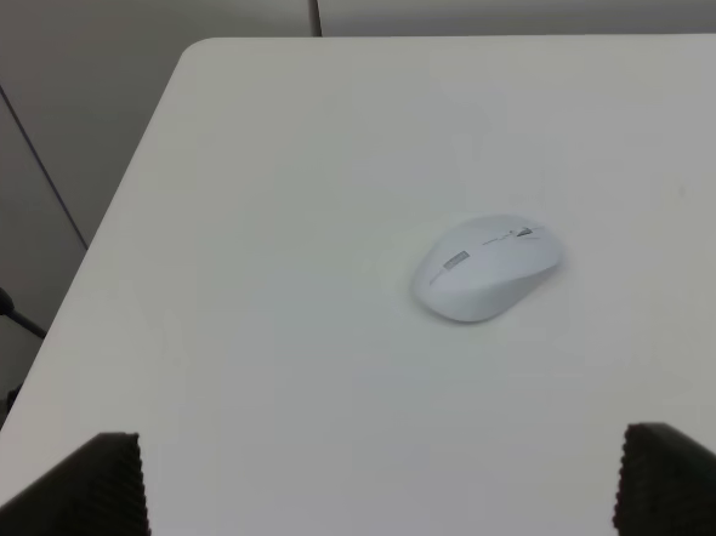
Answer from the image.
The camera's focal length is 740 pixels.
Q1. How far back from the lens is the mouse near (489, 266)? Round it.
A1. approximately 45 centimeters

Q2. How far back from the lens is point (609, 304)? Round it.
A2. approximately 44 centimeters

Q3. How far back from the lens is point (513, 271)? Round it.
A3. approximately 45 centimeters

